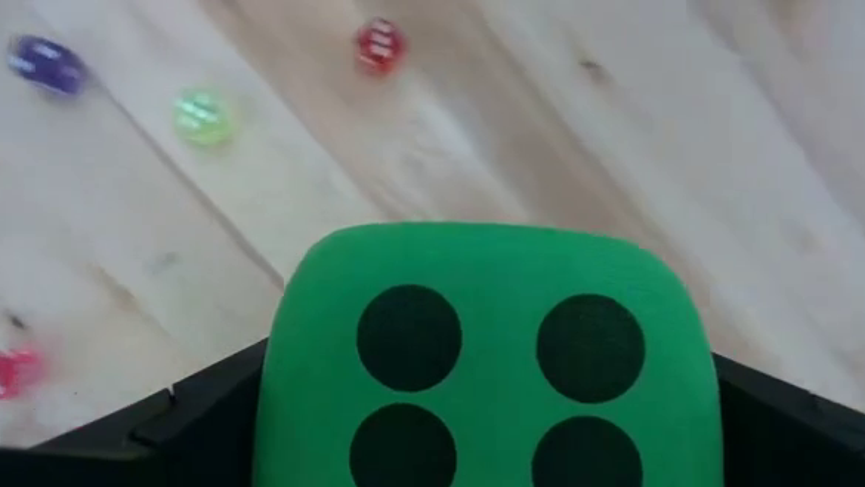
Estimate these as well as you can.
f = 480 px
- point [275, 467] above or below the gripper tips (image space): below
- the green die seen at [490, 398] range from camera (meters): 0.070
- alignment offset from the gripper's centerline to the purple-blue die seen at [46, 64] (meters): left by 0.134 / up by 0.063
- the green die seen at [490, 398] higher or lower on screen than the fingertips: lower
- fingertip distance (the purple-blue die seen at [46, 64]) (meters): 0.164
